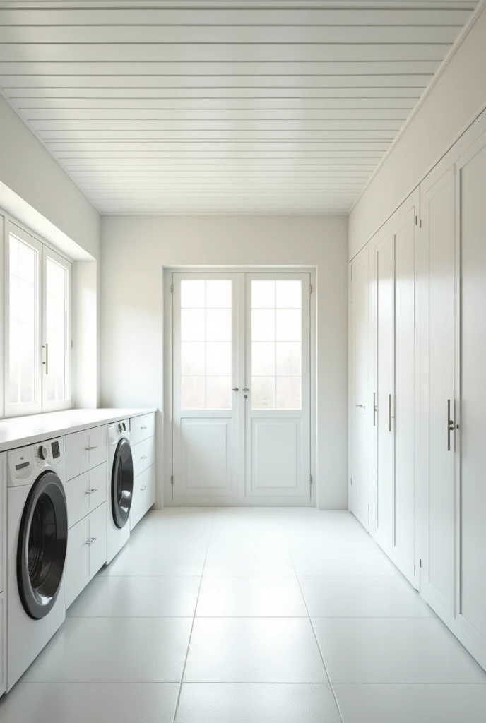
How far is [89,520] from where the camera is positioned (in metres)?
2.75

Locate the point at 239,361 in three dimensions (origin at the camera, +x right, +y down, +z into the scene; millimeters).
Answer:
(-29, -3, 4770)

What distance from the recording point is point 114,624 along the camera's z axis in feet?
7.86

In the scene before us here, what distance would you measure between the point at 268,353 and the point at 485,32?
313cm

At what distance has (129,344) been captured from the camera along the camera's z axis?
4652 millimetres

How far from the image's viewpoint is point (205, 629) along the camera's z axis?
234 cm

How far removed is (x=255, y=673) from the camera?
6.48 ft

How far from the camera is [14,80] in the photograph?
251 centimetres

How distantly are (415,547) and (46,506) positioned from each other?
1.88 metres

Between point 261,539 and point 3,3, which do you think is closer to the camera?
point 3,3

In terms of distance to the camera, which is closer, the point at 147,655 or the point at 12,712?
the point at 12,712

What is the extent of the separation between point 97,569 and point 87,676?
3.15ft

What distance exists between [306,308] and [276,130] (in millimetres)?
2002

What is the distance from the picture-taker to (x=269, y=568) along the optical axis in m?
3.14

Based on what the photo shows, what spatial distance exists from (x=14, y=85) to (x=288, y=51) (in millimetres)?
1336

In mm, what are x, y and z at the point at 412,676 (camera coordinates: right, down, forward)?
(633, 1176, 1956)

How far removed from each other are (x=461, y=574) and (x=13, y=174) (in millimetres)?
2903

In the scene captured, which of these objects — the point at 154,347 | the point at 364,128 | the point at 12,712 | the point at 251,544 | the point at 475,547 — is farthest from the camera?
the point at 154,347

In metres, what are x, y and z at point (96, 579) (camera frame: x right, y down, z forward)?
(-0.82, 1.23, 2.95)

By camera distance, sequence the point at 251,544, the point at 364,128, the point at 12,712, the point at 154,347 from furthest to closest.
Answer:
the point at 154,347 → the point at 251,544 → the point at 364,128 → the point at 12,712

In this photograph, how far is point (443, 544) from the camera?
238 cm

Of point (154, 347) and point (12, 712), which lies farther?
point (154, 347)

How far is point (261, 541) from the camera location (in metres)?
3.66
